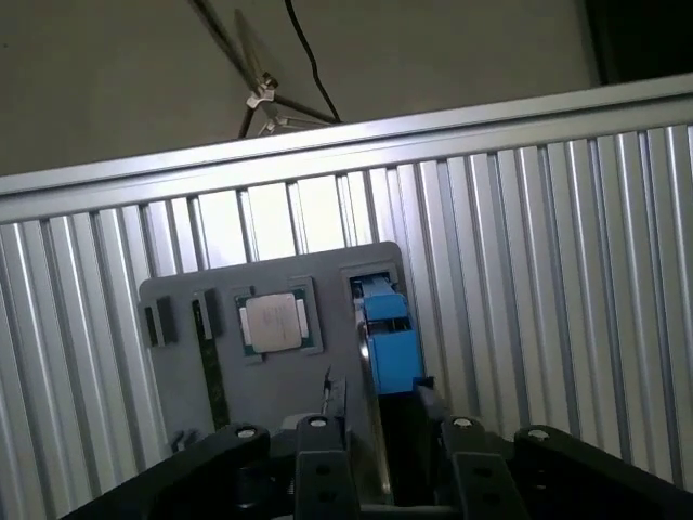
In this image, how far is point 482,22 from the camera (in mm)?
1101

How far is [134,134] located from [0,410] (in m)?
0.940

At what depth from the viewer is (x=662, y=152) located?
0.333 m

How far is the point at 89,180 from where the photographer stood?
33.1 centimetres

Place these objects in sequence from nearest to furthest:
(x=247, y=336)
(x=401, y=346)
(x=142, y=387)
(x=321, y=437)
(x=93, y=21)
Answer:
(x=321, y=437) < (x=401, y=346) < (x=247, y=336) < (x=142, y=387) < (x=93, y=21)

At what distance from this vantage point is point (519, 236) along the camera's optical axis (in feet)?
1.103

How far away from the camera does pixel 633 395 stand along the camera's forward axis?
343 mm

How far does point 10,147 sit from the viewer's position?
1126 mm

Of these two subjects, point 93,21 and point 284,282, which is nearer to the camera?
point 284,282

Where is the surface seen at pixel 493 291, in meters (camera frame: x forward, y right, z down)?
(0.338, 0.116, 0.024)

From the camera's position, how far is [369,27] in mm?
1099

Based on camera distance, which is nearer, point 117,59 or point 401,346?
point 401,346

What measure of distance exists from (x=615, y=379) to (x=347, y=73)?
985 millimetres

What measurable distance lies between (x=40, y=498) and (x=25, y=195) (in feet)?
0.813

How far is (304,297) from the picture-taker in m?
0.319

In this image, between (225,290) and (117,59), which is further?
(117,59)

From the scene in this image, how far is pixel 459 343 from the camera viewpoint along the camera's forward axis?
0.340 metres

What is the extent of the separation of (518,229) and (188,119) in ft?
3.322

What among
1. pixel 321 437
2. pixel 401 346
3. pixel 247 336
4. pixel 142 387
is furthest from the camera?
pixel 142 387

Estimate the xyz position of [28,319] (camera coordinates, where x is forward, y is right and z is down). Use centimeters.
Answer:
(33.8, -25.8, 4.6)

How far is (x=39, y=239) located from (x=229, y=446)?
1.082ft

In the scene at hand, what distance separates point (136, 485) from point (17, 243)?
1.124 ft

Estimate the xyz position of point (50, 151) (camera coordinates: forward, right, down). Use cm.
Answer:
(112.5, -80.1, -29.9)
